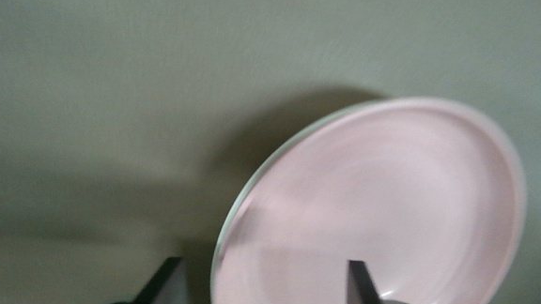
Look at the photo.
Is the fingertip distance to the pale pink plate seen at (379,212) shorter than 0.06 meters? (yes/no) no
